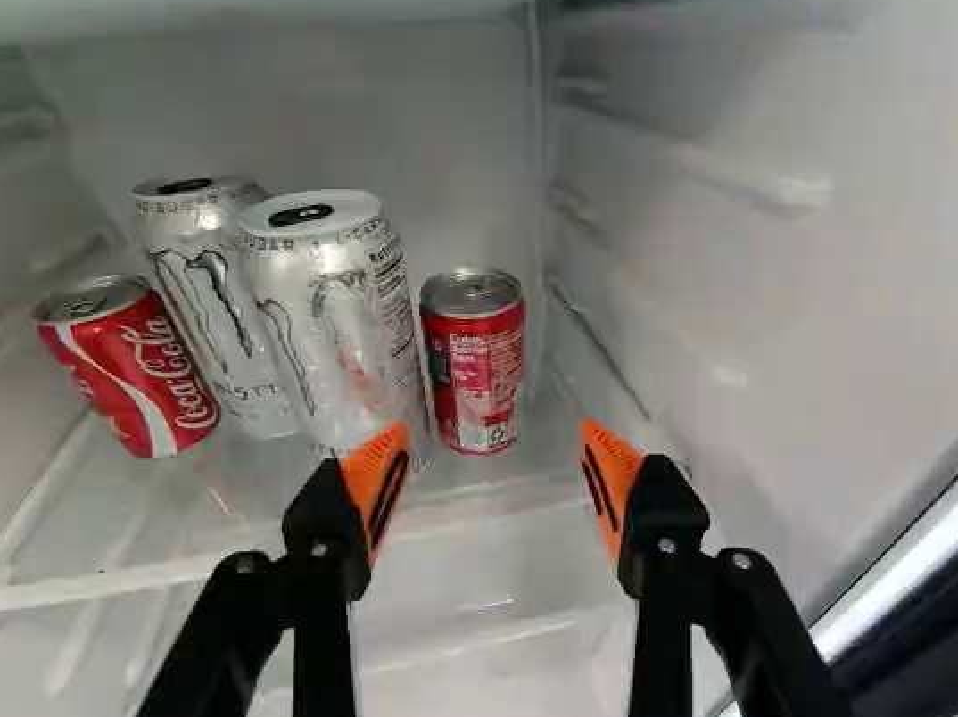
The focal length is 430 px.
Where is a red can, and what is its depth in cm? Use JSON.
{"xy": [111, 330], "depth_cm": 22.0}
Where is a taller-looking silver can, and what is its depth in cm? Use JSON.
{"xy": [186, 218], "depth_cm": 19.7}
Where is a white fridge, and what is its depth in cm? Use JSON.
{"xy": [741, 140], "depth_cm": 17.8}
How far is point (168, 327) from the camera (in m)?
0.248
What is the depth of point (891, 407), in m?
0.138
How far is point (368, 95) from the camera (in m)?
0.337
